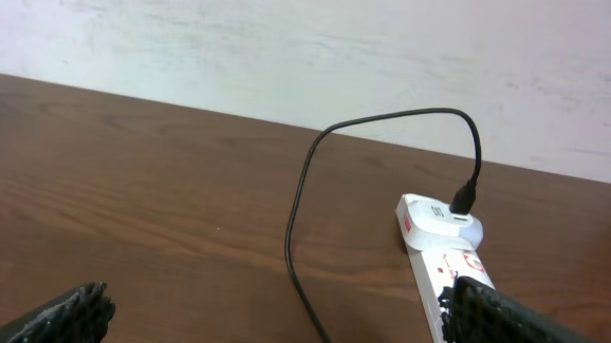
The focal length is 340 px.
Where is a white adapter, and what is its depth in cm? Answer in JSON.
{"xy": [443, 233], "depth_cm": 31.8}
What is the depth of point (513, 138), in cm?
57.9
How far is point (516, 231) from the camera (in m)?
0.417
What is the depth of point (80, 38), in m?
0.577
